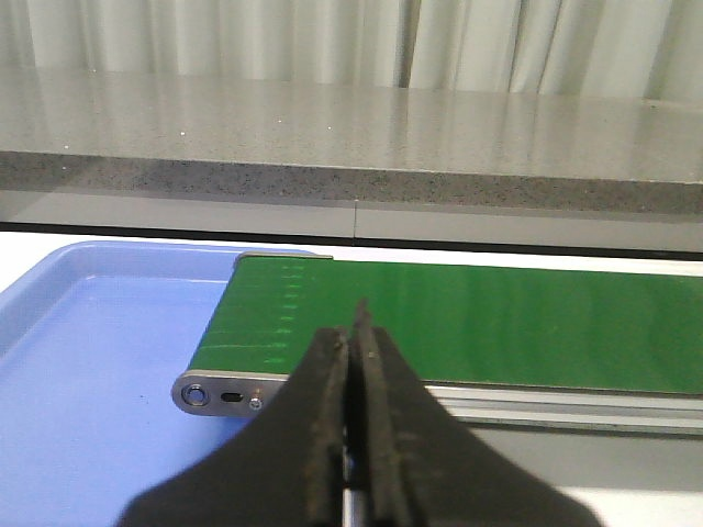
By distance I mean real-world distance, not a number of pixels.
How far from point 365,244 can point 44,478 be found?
0.40m

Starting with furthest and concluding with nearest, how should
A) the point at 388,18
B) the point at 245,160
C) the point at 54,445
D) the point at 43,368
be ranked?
the point at 388,18 → the point at 245,160 → the point at 43,368 → the point at 54,445

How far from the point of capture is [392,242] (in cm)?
63.3

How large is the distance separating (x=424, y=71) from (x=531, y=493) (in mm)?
1108

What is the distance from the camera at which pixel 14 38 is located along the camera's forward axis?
3.423ft

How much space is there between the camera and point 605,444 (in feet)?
1.17

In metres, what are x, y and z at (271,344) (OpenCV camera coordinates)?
(-0.049, 0.064, 0.329)

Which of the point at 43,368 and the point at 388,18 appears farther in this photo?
the point at 388,18

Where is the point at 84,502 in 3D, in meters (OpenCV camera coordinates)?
(-0.147, 0.144, 0.298)

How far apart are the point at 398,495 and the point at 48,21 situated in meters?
1.21

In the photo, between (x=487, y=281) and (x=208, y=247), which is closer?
(x=487, y=281)

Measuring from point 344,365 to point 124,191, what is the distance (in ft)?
1.83

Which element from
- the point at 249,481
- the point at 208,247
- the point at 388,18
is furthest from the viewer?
the point at 388,18

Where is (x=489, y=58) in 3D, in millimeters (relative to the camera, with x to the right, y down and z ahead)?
(274, -361, 1084)

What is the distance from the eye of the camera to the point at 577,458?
0.34 m

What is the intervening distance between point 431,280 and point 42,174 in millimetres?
440

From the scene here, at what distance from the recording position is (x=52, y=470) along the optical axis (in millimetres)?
315

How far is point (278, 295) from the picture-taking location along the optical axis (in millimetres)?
383

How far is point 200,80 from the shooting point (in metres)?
1.05

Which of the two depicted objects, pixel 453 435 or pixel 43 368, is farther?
pixel 43 368

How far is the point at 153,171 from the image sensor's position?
0.58 meters

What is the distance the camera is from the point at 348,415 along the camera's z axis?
0.10 m

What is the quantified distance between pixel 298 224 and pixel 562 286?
0.31 metres
